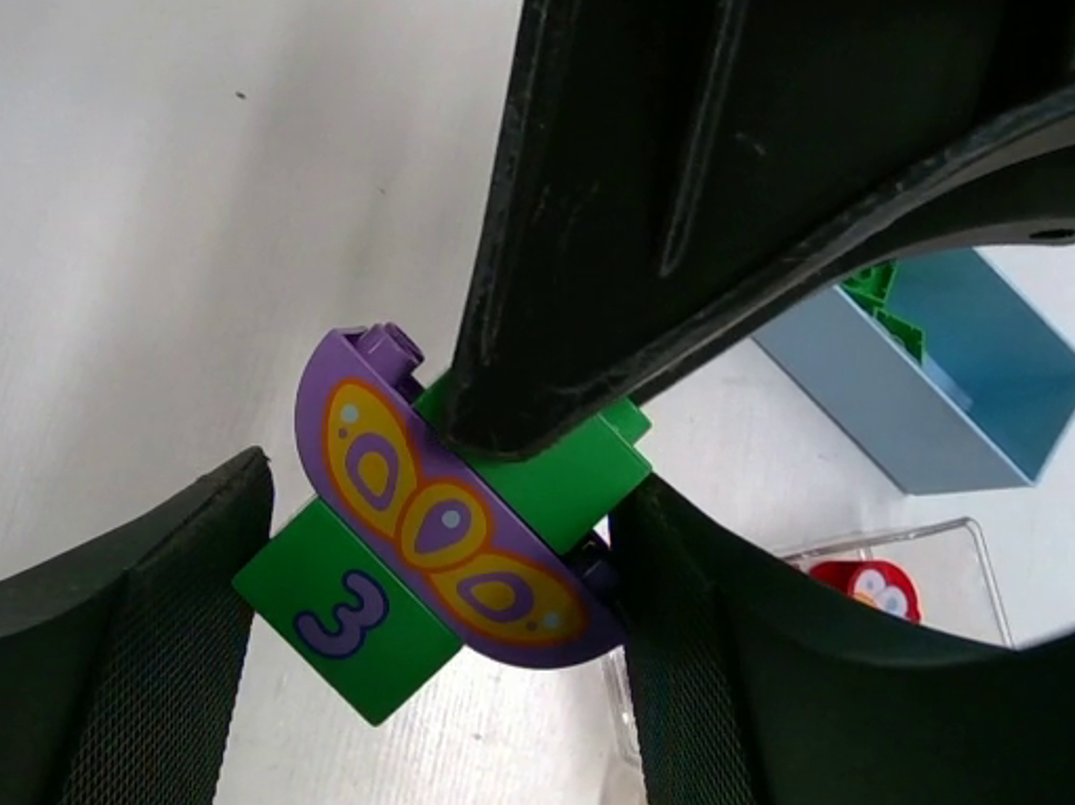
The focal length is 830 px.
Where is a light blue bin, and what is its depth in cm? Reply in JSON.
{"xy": [939, 429], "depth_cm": 36.6}
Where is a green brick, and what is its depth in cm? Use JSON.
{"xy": [297, 572], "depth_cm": 12.2}
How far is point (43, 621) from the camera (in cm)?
7.5
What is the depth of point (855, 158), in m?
0.096
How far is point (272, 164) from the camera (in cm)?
36.8
